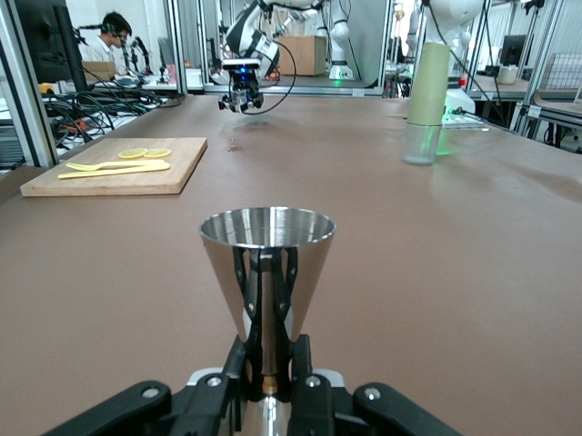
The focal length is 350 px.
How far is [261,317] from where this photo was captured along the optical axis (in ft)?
0.361

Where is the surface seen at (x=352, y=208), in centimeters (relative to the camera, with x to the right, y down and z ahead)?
(8.7, -2.0, 52.9)

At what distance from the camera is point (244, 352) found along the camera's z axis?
142 millimetres

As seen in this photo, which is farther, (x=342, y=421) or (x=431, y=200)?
(x=431, y=200)

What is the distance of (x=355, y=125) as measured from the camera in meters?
1.139

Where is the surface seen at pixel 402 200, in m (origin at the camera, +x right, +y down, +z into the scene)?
(0.173, -0.034, 0.564)

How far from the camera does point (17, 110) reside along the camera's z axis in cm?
60.4

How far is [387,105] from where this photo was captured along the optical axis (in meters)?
1.605

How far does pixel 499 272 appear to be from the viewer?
382mm

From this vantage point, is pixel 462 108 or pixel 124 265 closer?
pixel 124 265

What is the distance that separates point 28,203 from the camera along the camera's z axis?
0.523 meters

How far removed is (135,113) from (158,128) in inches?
13.61

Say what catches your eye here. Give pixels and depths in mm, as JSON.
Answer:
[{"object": "steel cup", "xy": [265, 264], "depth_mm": 101}]

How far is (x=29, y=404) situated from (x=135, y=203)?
342 mm

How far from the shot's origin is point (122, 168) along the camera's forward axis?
2.007ft

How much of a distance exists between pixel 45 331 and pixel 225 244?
0.907ft

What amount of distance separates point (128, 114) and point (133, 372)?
1221 mm

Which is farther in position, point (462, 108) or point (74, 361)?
point (462, 108)
